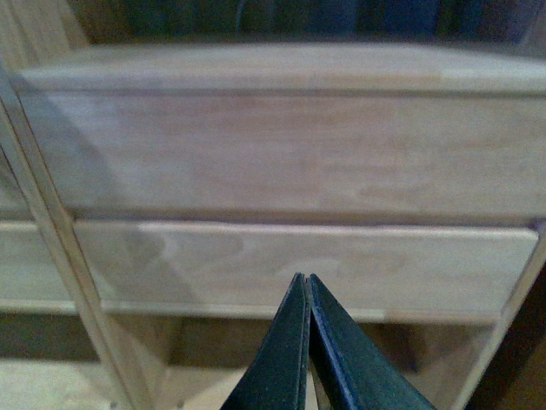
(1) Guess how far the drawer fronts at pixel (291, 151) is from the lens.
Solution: 35.3 cm
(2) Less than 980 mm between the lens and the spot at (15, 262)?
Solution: yes
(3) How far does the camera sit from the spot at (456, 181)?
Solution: 36.4 cm
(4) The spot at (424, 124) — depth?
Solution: 33.2 cm
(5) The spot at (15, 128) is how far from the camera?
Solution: 35.6 cm
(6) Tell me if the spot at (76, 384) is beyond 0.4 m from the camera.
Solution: yes
